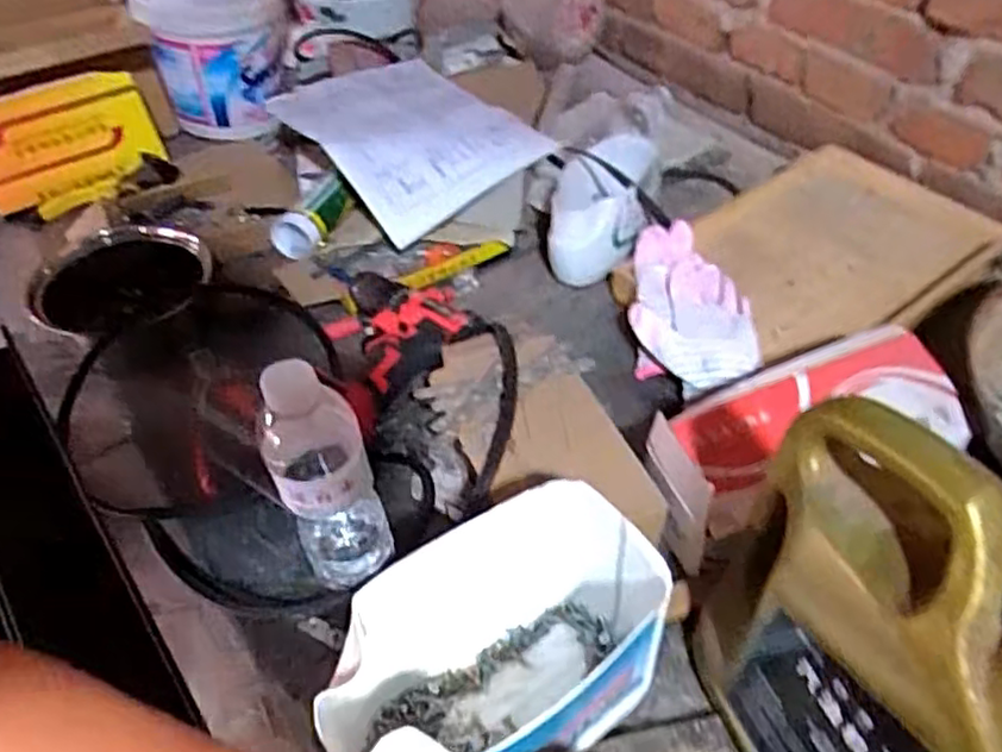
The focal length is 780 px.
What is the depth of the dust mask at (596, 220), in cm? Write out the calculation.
Edge pixels: (624, 132), (573, 287)
Real span ≈ 18.2 cm
Span in pixels = √((624 - 573)² + (287 - 132)²) = 163 px
Depth = focal length · real span / span in pixels = 780 · 18.2 / 163 = 87.1 cm
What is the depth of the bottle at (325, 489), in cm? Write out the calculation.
Edge pixels: (286, 359), (355, 587)
Real span ≈ 16.5 cm
Span in pixels = √((355 - 286)² + (587 - 359)²) = 238 px
Depth = focal length · real span / span in pixels = 780 · 16.5 / 238 = 54.1 cm
